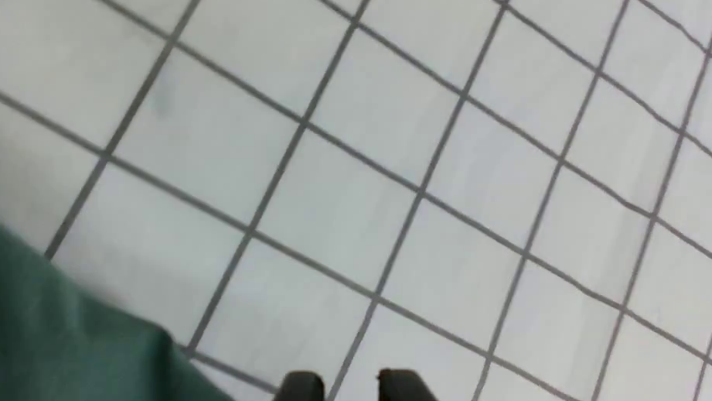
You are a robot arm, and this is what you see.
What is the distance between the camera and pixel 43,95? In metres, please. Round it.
0.20 metres
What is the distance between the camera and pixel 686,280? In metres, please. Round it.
0.28 metres
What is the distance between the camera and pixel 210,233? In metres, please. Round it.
0.21 metres
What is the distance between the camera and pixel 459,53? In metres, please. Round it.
0.25 metres
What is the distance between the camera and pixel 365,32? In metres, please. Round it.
0.24 metres
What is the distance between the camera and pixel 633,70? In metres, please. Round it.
0.29 metres
